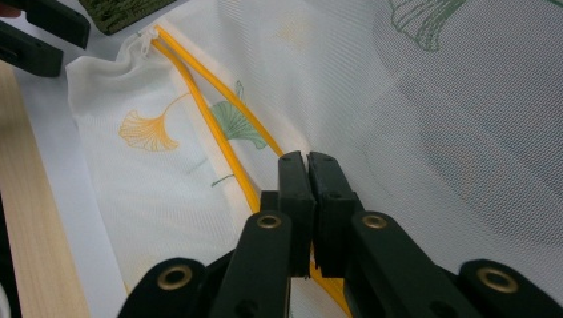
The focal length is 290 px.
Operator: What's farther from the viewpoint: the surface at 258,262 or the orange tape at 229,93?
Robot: The orange tape at 229,93.
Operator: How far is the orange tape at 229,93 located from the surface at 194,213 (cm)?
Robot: 8.7 cm.
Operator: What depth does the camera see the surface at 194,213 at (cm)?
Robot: 16.7 cm.
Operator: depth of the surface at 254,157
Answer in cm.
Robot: 17.8 cm.
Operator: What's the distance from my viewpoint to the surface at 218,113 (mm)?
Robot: 199 mm.
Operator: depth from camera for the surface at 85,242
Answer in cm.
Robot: 16.5 cm.
